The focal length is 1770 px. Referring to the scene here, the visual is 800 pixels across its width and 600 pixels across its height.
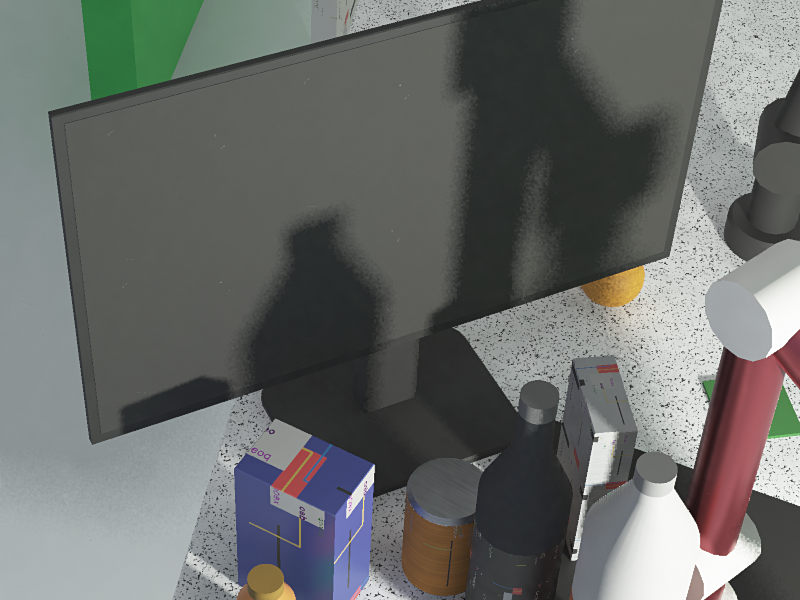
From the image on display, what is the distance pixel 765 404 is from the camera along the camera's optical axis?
1319 millimetres

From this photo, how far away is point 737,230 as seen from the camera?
1873mm

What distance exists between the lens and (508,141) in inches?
59.67

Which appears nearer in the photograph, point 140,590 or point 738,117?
point 738,117

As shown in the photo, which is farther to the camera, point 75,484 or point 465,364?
point 75,484

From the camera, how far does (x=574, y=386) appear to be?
1535 millimetres

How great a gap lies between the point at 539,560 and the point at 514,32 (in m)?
0.427

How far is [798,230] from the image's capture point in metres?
1.874

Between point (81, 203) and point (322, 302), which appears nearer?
point (81, 203)

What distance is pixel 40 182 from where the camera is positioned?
3193mm

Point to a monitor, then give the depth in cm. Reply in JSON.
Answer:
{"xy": [372, 215], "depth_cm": 150.1}

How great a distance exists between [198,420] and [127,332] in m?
1.364

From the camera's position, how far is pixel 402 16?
2171 millimetres

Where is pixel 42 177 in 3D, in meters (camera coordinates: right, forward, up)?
(-0.648, 3.203, 0.222)

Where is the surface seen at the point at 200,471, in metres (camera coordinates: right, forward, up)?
(-0.309, 2.739, -0.266)

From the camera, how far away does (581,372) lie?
59.94 inches

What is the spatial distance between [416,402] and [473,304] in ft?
0.420

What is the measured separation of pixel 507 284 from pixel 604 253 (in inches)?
4.15
